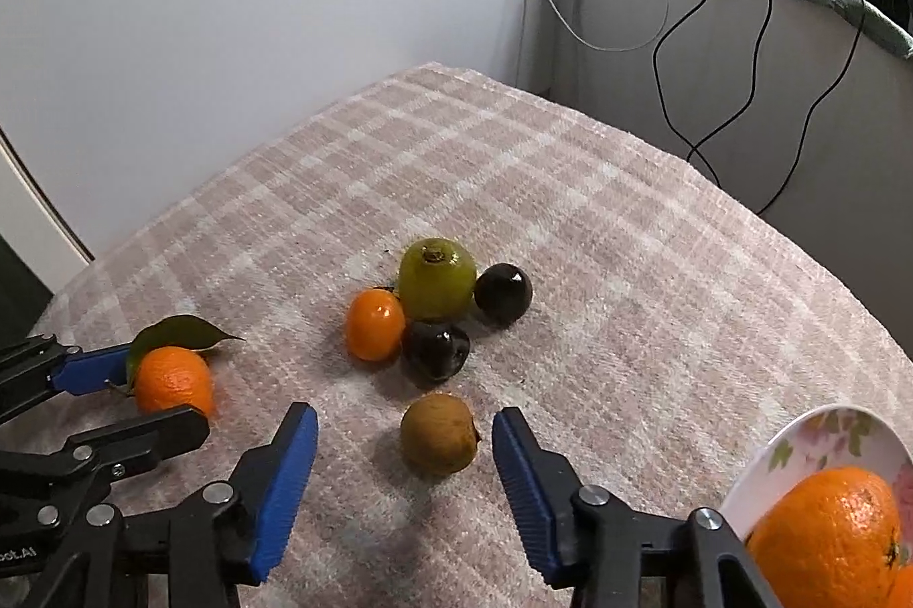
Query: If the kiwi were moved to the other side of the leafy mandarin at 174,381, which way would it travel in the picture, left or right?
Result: left
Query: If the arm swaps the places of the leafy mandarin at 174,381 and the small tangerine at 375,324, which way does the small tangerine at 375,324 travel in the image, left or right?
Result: left
